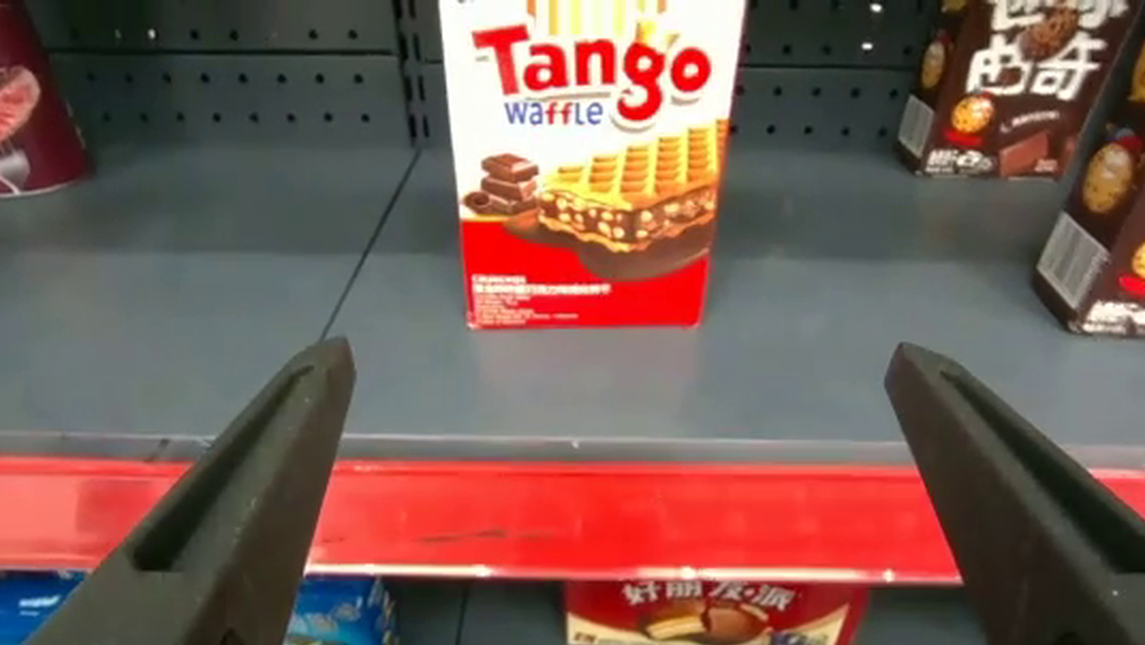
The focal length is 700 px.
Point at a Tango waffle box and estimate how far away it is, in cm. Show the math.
Pixel: (590, 82)
Edges: (456, 164), (725, 164)
Apparent size = 725 - 456 = 269 px
True size ~ 9.7 cm
Distance from the camera = focal length * true size / apparent size = 700 * 9.7 / 269 = 25.2 cm
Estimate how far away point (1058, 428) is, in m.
0.24
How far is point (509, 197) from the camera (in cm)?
25.7
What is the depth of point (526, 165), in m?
0.25
